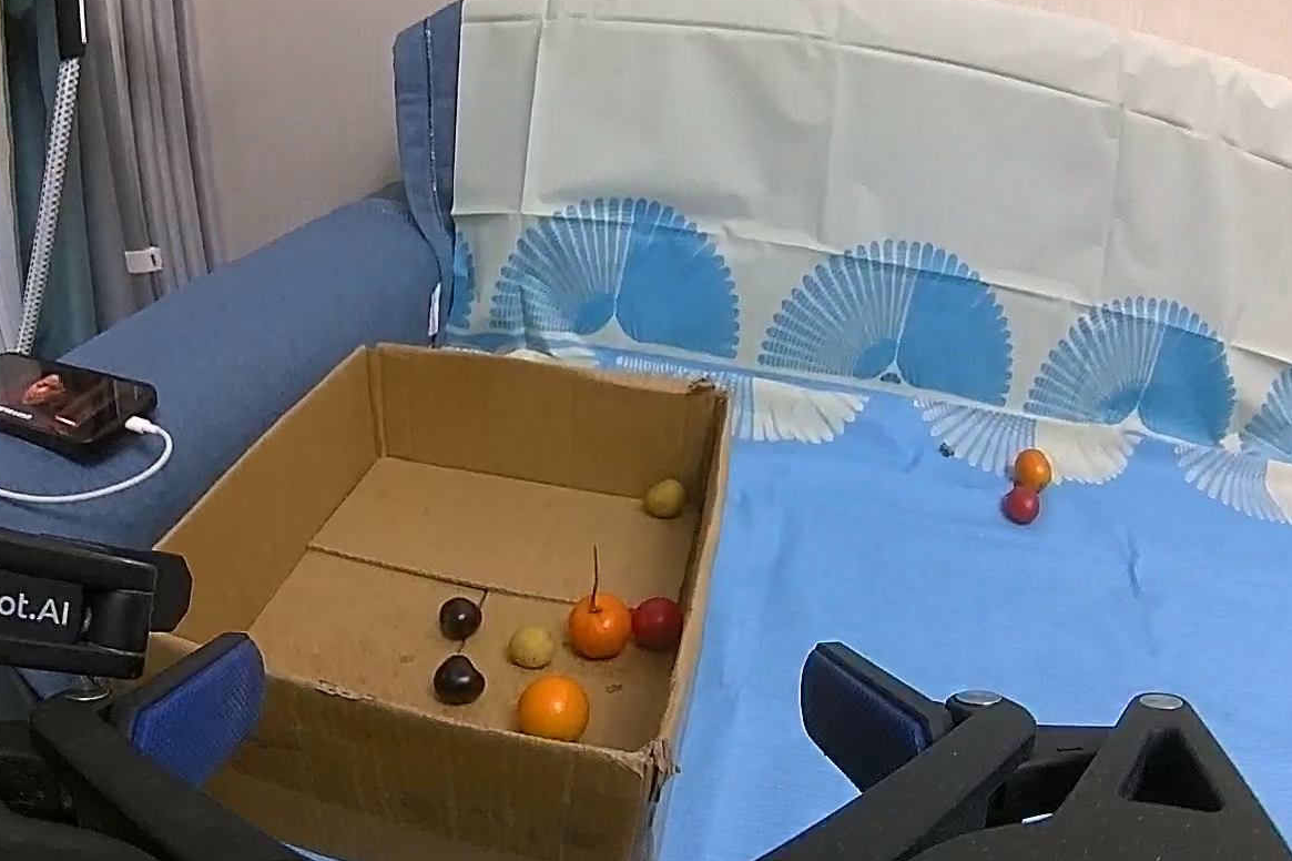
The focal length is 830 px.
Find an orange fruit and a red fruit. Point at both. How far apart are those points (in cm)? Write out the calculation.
Orange fruit: pixel (551, 707), depth ≈ 41.2 cm
Red fruit: pixel (655, 621), depth ≈ 48.5 cm
Offset in the image plane ≈ 7.0 cm
Depth offset = 48.5 − 41.2 = 7.3 cm
Straight-line distance = √(offset in the image plane² + depth offset²) = √(7.0² + 7.3²) = 10.1 cm
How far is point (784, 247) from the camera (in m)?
0.799
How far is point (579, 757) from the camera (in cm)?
30.4
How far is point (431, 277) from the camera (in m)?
0.853
